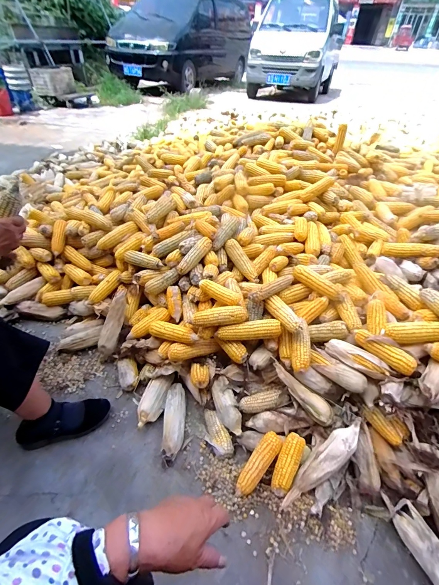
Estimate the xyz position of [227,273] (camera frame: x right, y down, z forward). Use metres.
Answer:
(0.026, -0.067, 1.018)

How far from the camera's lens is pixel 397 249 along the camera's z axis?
3.425 feet

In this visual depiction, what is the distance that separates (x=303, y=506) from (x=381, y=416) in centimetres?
29.9

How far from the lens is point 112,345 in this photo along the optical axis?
0.978m

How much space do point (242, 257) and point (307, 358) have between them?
0.422m

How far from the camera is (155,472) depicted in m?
0.765

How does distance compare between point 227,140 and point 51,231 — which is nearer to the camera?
point 51,231

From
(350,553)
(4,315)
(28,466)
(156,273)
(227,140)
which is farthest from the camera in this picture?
(227,140)

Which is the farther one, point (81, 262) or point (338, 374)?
point (81, 262)

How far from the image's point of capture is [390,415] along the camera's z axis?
75.8 cm

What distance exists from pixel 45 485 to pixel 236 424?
510 millimetres

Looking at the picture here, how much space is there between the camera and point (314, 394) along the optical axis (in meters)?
0.786

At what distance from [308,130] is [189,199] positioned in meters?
1.049

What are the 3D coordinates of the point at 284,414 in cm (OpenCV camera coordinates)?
(18.0, 33.6, 79.8)

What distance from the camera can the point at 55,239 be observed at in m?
1.180

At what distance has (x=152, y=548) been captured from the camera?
305 mm

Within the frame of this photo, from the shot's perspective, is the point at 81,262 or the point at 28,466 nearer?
the point at 28,466

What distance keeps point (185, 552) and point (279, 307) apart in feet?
2.019

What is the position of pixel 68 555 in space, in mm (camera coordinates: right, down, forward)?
(-151, 264, 292)

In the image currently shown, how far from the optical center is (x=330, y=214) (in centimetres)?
126.9

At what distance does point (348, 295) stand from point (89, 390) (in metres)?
0.869

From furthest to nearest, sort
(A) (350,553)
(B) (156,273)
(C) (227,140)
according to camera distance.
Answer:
(C) (227,140), (B) (156,273), (A) (350,553)

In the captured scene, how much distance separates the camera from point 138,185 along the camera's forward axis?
150.8 centimetres
